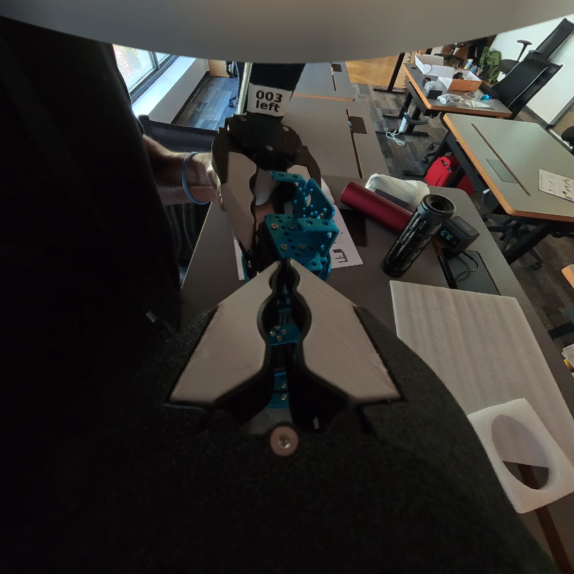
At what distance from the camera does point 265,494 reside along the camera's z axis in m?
0.04

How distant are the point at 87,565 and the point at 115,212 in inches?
10.41

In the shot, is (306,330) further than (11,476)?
No

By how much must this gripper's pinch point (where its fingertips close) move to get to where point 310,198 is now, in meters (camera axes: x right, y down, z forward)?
(0.017, -0.048, 0.019)

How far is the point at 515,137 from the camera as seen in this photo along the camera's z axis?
69.66 inches

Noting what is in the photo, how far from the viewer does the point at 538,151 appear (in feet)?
5.47

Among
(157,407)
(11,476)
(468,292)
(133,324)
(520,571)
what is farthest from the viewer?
(468,292)

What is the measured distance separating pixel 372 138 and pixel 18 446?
197.0 cm

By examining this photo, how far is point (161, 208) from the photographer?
29.1 cm

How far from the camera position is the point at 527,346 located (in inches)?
18.43

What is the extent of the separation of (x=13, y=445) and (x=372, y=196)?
2.249 ft

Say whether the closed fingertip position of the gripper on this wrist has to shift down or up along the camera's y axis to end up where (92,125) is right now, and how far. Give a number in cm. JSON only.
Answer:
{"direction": "up", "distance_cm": 11.3}

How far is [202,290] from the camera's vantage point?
490 mm

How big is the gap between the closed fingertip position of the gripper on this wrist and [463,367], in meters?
0.46

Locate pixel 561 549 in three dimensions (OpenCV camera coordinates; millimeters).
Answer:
(358, 343, 314)

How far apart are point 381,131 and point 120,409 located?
4.16 metres

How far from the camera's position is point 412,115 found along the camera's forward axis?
3.08m

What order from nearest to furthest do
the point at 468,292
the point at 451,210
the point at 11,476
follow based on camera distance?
the point at 11,476, the point at 451,210, the point at 468,292

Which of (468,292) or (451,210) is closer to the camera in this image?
(451,210)

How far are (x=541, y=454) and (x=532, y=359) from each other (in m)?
0.17

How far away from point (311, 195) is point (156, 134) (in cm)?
128.3

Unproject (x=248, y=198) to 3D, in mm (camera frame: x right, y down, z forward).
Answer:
(-30, -69, 187)

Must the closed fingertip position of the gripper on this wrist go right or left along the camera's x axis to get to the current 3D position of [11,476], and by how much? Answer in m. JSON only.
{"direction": "left", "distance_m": 0.186}

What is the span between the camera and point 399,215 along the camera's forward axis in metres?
0.59

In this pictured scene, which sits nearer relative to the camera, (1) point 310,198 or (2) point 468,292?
(1) point 310,198

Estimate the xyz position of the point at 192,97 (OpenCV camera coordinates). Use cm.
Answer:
(-137.5, -274.7, 348.8)

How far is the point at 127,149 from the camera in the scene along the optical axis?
226mm
